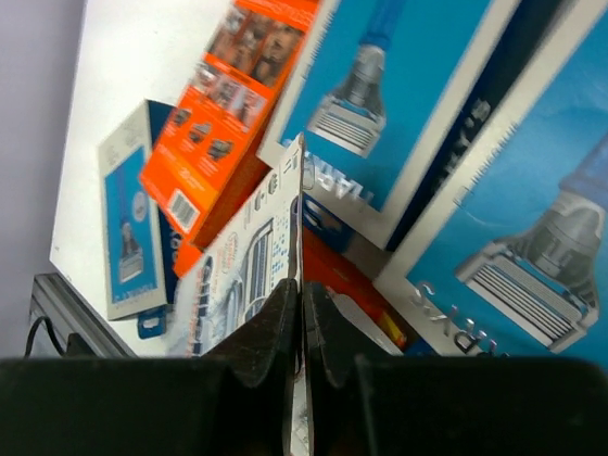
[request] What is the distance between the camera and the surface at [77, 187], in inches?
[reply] 23.2 inches
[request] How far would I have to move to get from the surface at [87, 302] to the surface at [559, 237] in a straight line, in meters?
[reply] 0.559 meters
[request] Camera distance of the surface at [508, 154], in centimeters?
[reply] 17.1 centimeters
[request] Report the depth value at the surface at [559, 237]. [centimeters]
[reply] 15.8 centimeters
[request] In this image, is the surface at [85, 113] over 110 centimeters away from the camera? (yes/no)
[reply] no
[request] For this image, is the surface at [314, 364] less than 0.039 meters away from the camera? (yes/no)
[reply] no
